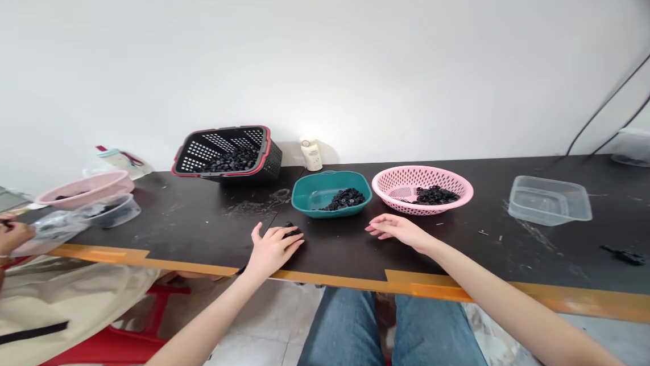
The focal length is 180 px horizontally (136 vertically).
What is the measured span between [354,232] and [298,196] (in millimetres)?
202

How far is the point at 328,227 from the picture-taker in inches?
19.14

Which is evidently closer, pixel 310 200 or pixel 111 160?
pixel 310 200

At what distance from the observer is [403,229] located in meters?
0.35

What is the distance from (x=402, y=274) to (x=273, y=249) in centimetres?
25.7

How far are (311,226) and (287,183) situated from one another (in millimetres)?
294

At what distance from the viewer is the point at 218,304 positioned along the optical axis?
0.30m

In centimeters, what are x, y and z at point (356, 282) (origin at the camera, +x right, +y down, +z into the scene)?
(6.1, 25.5, 34.4)

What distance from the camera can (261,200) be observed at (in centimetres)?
63.2

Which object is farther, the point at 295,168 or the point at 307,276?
the point at 295,168

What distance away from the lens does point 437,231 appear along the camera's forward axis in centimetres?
42.1

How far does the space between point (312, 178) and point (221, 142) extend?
47.1 centimetres

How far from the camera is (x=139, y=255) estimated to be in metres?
0.49

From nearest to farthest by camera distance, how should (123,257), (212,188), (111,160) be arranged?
(123,257), (212,188), (111,160)

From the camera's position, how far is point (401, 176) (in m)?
0.58

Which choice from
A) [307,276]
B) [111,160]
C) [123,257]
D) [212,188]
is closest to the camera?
[307,276]

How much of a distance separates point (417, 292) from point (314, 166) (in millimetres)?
606

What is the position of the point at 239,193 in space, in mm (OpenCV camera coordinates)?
(-334, 52, 698)

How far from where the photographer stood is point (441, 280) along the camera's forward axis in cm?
32.0

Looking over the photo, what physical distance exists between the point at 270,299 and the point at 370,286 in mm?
909

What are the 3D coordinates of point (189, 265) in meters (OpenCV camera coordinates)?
(-0.326, 0.263, 0.426)

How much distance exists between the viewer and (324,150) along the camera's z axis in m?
0.77
